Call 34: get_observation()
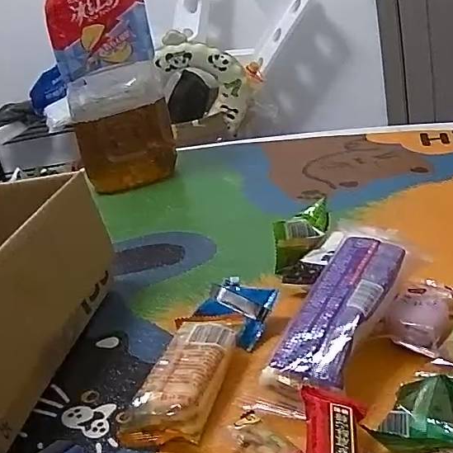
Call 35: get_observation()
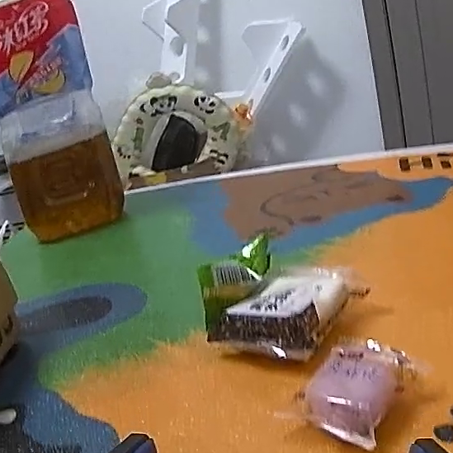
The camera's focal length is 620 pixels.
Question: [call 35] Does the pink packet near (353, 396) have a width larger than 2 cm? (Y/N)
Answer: Y

